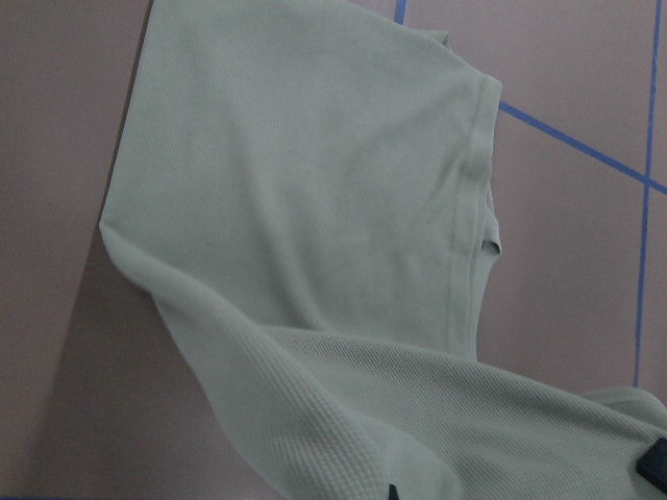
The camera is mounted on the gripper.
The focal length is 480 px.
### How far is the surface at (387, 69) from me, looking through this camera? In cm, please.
44.1 cm.

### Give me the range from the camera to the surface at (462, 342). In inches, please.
18.0 in.

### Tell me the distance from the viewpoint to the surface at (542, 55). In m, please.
0.542 m.

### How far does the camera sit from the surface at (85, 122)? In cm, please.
32.8 cm.

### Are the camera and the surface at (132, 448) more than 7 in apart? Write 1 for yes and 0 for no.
1

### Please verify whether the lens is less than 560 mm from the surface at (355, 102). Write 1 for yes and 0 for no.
1

